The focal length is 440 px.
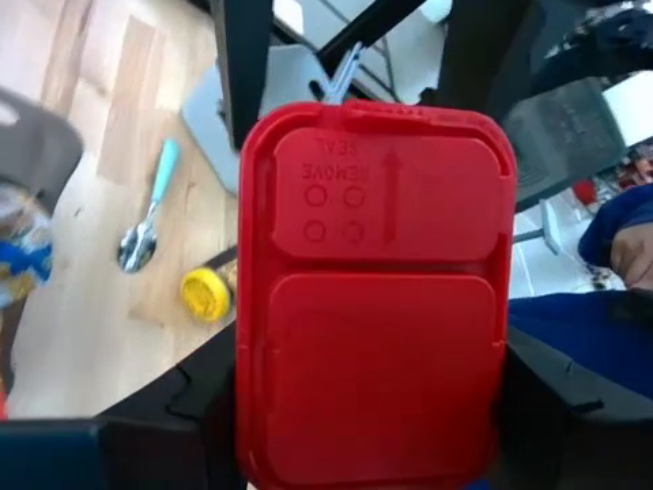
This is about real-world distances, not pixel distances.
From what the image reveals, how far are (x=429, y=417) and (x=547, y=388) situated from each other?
1.9cm

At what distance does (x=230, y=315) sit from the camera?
0.425 metres

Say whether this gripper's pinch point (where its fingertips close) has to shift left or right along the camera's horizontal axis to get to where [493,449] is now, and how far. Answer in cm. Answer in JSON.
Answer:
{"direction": "right", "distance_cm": 2.3}

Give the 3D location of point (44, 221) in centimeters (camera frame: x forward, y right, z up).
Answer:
(24.4, -16.0, 1.3)

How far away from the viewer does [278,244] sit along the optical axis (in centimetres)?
6.8

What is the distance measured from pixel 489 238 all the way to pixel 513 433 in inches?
1.37

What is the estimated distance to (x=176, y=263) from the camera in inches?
16.22

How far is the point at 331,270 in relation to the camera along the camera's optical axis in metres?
0.071

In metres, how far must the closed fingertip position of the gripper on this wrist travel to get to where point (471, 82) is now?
0.074

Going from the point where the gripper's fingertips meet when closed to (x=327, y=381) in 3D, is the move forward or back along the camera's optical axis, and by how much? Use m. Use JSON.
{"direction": "back", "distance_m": 0.039}

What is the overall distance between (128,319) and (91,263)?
0.054 meters

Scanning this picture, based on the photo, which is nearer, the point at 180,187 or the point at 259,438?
the point at 259,438

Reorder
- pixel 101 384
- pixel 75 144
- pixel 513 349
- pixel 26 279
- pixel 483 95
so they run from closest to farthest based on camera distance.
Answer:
pixel 513 349 → pixel 483 95 → pixel 26 279 → pixel 75 144 → pixel 101 384

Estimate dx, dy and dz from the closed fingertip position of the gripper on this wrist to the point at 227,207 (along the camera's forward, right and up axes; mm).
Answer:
(375, -117, 61)

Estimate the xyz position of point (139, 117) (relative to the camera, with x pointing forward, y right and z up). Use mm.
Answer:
(441, -190, 129)

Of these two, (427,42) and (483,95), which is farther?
(427,42)

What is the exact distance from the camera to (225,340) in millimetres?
85

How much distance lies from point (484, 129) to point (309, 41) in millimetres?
723

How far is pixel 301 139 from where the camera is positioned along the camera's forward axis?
0.223 ft

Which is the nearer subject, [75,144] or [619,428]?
[619,428]

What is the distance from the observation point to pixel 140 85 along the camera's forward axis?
1.502 ft

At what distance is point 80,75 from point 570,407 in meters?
0.474

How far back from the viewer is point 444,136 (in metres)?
0.073

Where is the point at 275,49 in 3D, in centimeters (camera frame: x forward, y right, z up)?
(53.6, -6.2, 23.8)

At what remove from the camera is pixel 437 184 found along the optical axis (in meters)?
0.071

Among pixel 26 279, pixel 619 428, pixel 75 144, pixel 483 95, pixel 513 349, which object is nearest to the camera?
pixel 619 428

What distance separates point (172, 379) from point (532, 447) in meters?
0.059
